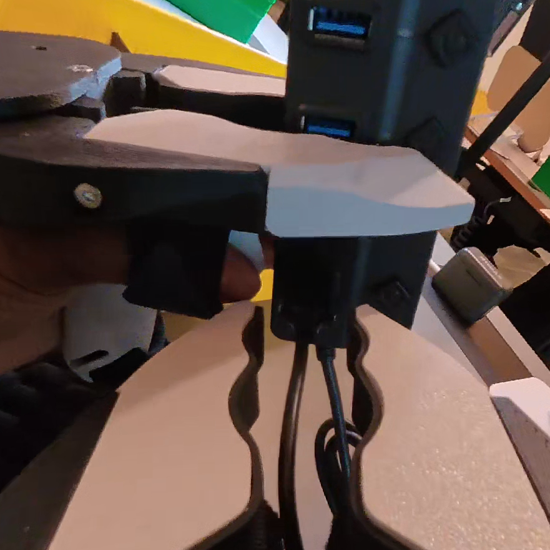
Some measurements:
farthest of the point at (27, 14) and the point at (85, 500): point at (27, 14)
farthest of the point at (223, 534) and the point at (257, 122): point at (257, 122)
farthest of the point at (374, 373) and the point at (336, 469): point at (336, 469)
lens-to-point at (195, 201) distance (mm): 109
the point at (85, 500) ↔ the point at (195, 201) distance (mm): 62
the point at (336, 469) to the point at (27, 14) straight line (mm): 331
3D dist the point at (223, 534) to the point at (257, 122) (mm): 120
